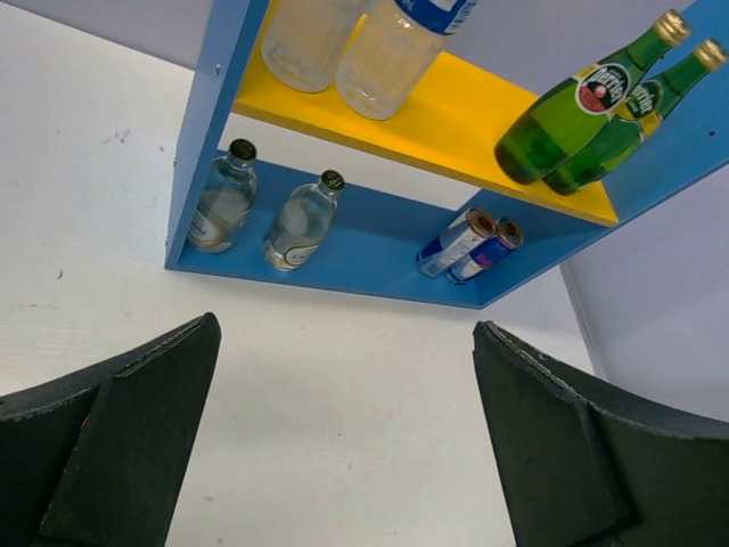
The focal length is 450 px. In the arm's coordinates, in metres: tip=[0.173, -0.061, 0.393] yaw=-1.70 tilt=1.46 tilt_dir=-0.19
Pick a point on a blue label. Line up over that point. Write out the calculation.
Blue label: at (441, 16)
Going straight down, the gripper lands at: (158, 475)
Offset right in the picture ≈ 0.068 m
Offset up in the picture ≈ 0.270 m
Picture right, in the arm's axes = (cos(yaw), sin(yaw)) = (cos(-1.70), sin(-1.70)) = (-0.129, -0.992)
Picture up, in the arm's axes = (-sin(yaw), cos(yaw)) = (0.992, -0.129)
Move = offset right × picture right + offset up × picture up = 0.068 × (-0.129, -0.992) + 0.270 × (0.992, -0.129) = (0.259, -0.102) m
Goal = tip + move = (0.173, -0.061) + (0.259, -0.102) = (0.432, -0.163) m
Length of the move = √(0.259² + (-0.102)²) = 0.278 m
Lined up to begin with (within 0.02 m)? 0.278 ≥ 0.02, so no
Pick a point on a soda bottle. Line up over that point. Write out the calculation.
Soda bottle: at (231, 185)
Going straight down, the gripper lands at: (158, 475)
Offset right in the picture ≈ -0.015 m (measured in the arm's xy plane; from this camera angle, the point appears right of the landing spot)
Offset up in the picture ≈ 0.257 m
Picture right, in the arm's axes = (cos(yaw), sin(yaw)) = (cos(-1.70), sin(-1.70)) = (-0.129, -0.992)
Picture up, in the arm's axes = (-sin(yaw), cos(yaw)) = (0.992, -0.129)
Move = offset right × picture right + offset up × picture up = -0.015 × (-0.129, -0.992) + 0.257 × (0.992, -0.129) = (0.257, -0.018) m
Goal = tip + move = (0.173, -0.061) + (0.257, -0.018) = (0.430, -0.079) m
Length of the move = √(0.257² + (-0.018)²) = 0.258 m
Lined up to begin with (within 0.02 m)? 0.258 ≥ 0.02, so no
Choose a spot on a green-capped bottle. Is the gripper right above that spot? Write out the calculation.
Green-capped bottle: at (654, 97)
Going straight down, the gripper lands at: (158, 475)
Offset right in the picture ≈ 0.308 m
Offset up in the picture ≈ 0.312 m
Picture right, in the arm's axes = (cos(yaw), sin(yaw)) = (cos(-1.70), sin(-1.70)) = (-0.129, -0.992)
Picture up, in the arm's axes = (-sin(yaw), cos(yaw)) = (0.992, -0.129)
Move = offset right × picture right + offset up × picture up = 0.308 × (-0.129, -0.992) + 0.312 × (0.992, -0.129) = (0.270, -0.346) m
Goal = tip + move = (0.173, -0.061) + (0.270, -0.346) = (0.443, -0.407) m
Length of the move = √(0.270² + (-0.346)²) = 0.439 m
Lined up (within 0.02 m)? 0.439 ≥ 0.02, so no
